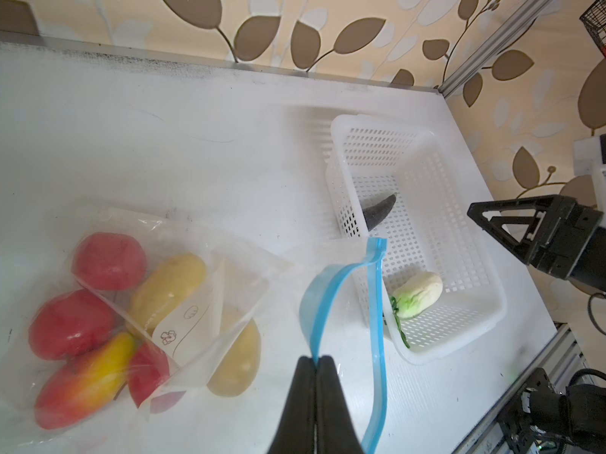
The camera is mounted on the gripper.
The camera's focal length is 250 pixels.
> i need the depth for pixel x=450, y=87
Use a full sentence.
Pixel x=450, y=87 sits 784 mm from the camera.
> need distance pixel x=477, y=21 to pixel x=391, y=381
Use a full sentence.
Pixel x=477, y=21 and pixel x=391, y=381 are 792 mm apart.
> What's the distance to pixel x=417, y=288 from the camera position? Use a full sentence.
Pixel x=417, y=288 is at a depth of 406 mm.
